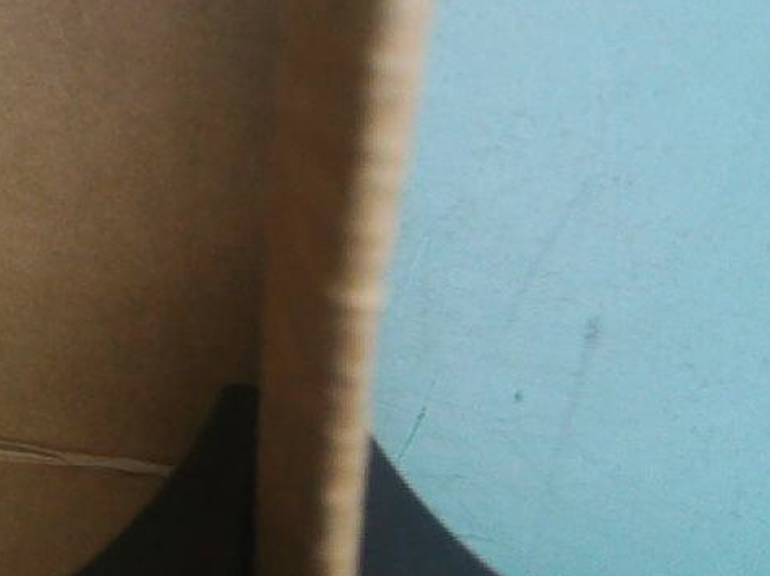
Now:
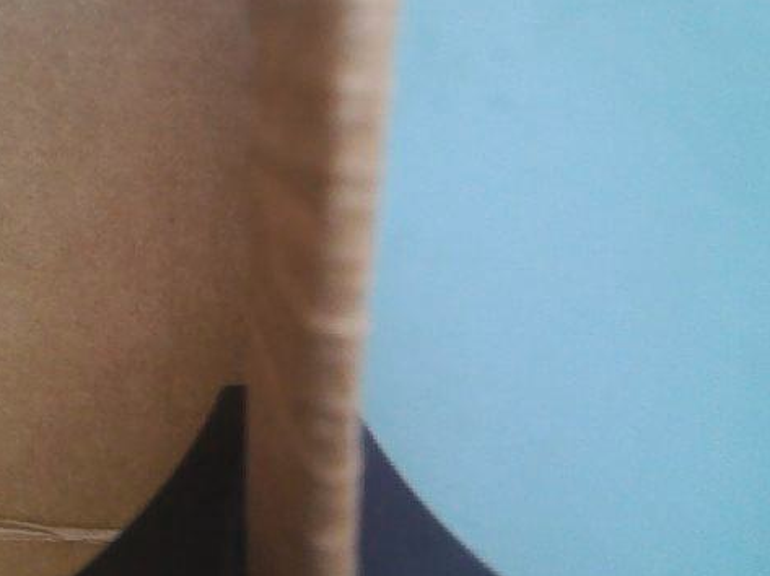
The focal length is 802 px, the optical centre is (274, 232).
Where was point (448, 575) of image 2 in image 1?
on the gripper
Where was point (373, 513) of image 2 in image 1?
on the gripper
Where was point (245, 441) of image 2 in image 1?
on the gripper
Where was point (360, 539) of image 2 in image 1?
on the gripper
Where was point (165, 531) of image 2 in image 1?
on the gripper
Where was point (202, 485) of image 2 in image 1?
on the gripper
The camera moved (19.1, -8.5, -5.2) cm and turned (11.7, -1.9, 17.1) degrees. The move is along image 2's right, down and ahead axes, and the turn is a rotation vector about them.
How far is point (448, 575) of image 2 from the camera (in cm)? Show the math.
Match in image 1: it moves with the camera, so can't triangulate
Depth ≈ 7.3 cm
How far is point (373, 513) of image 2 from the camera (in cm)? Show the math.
Match in image 1: it moves with the camera, so can't triangulate
Depth ≈ 8.4 cm
